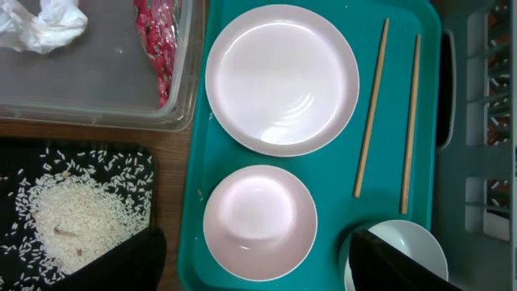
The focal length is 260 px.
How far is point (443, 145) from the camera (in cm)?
33.1
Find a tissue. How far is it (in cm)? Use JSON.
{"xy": [44, 23], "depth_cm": 27.6}
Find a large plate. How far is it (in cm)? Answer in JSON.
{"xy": [281, 78], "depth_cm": 33.0}
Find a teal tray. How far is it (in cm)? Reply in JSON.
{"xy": [202, 162], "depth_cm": 31.8}
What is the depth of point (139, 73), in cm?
31.9
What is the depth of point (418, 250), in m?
0.31
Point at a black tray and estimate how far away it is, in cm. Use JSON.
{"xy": [48, 158], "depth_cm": 30.2}
